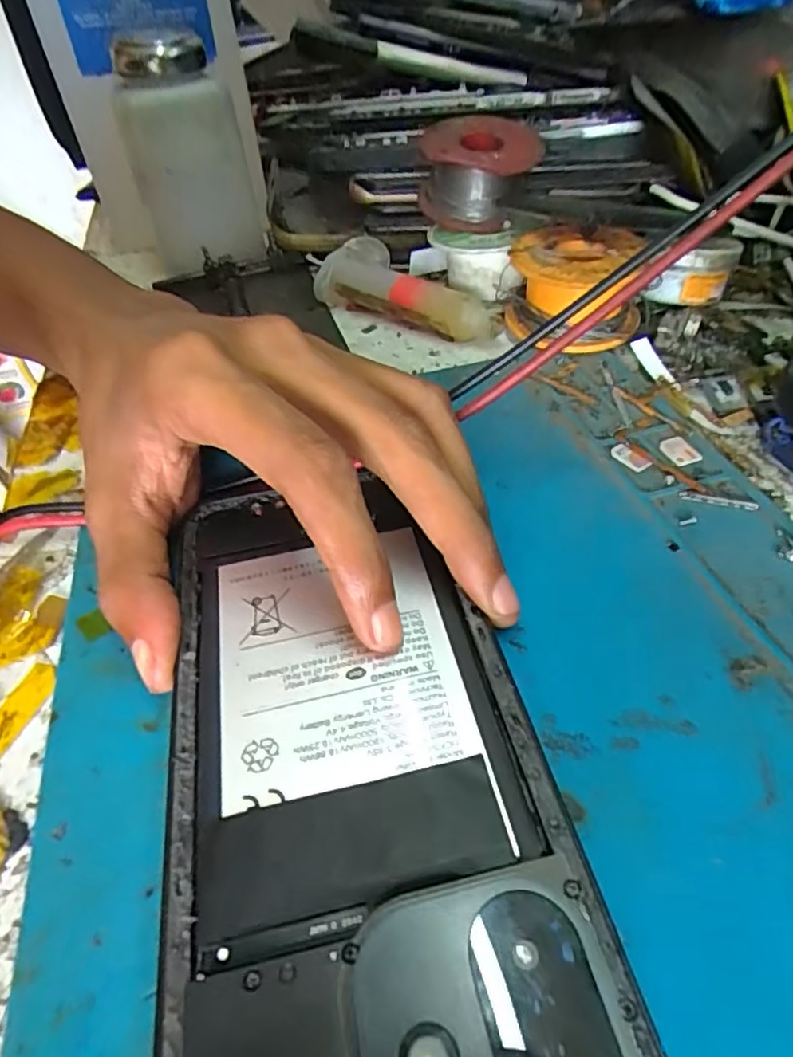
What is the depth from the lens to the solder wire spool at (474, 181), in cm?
27.5
